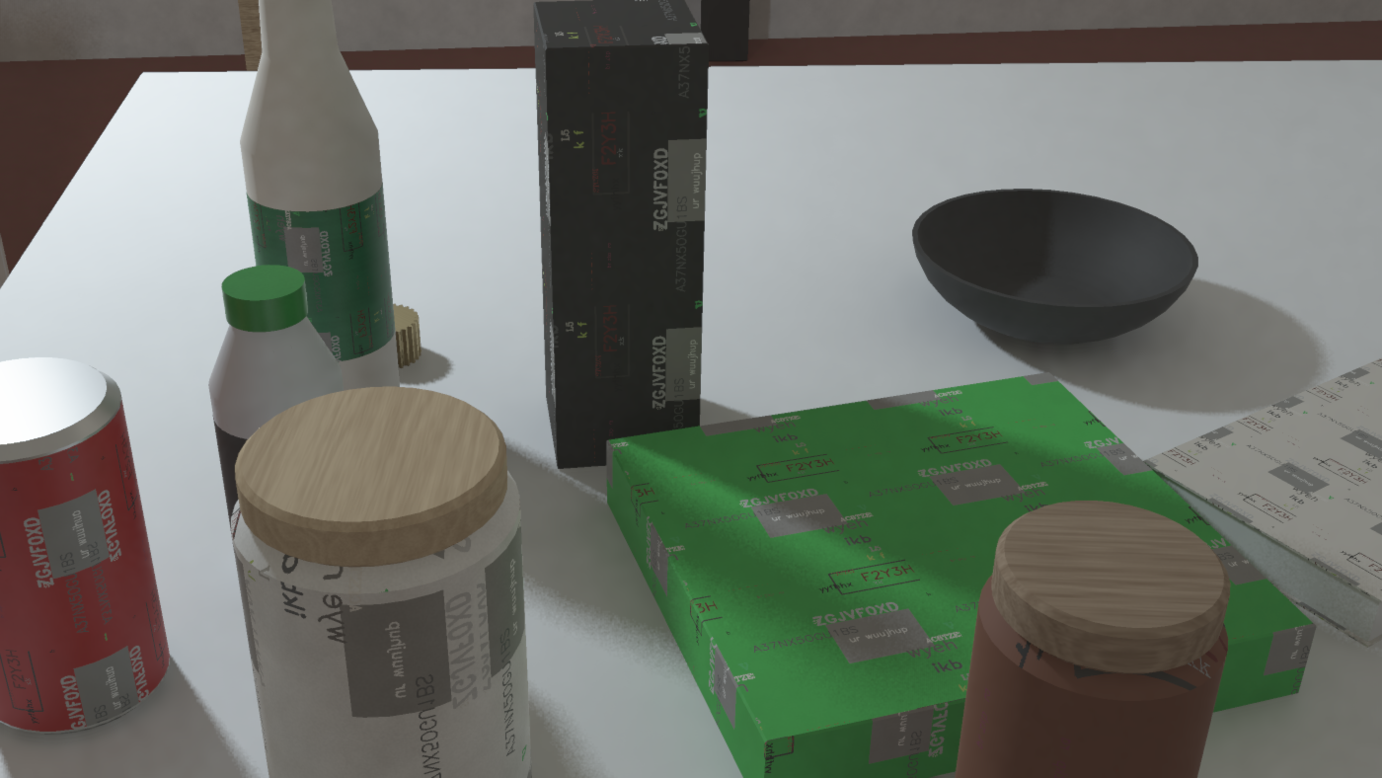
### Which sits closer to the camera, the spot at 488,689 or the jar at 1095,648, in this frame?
The jar at 1095,648.

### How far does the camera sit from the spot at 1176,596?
About 41.2 cm.

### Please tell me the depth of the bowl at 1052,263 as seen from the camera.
About 90.3 cm.

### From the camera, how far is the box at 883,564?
About 60.7 cm.

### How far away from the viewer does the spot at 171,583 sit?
About 64.3 cm.

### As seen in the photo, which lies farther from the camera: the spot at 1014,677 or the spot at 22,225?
The spot at 22,225.

